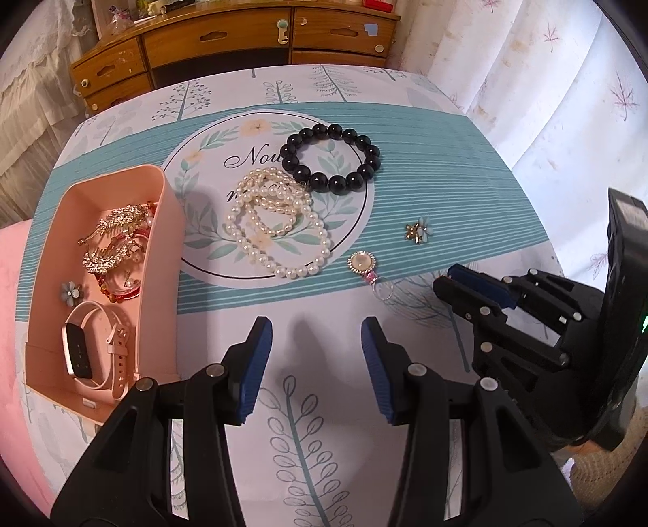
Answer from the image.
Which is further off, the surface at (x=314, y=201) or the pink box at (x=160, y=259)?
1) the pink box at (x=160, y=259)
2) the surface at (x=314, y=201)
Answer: 2)
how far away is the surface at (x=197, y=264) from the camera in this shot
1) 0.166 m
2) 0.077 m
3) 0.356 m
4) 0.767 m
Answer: 1)
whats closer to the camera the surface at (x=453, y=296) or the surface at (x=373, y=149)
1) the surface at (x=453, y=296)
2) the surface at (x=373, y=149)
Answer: 1)
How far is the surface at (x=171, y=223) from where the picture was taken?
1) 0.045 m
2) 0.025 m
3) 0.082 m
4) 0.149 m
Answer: 4)
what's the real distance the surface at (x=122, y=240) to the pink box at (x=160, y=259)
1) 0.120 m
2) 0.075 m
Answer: 2)
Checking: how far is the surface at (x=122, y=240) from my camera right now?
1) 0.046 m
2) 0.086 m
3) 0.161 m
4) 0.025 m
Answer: 3)
